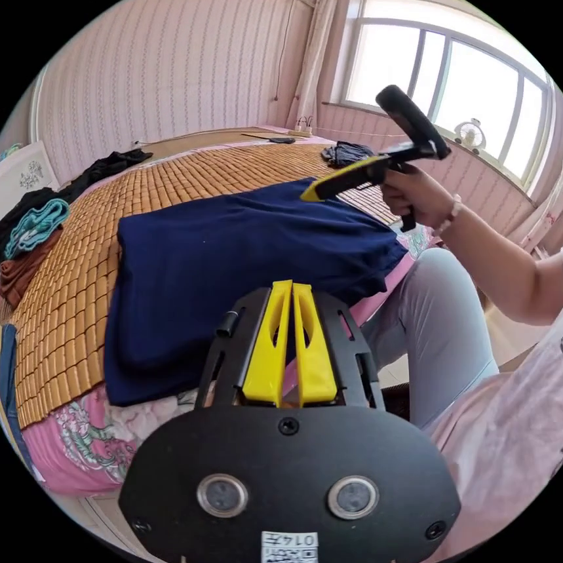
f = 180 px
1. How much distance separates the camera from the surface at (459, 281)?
30.4 cm
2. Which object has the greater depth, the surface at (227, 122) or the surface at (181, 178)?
the surface at (227, 122)
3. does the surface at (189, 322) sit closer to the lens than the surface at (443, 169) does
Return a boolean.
true
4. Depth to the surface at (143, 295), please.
21.3 cm
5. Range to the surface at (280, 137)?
118.2 cm
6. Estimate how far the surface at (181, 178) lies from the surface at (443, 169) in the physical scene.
213.7 cm
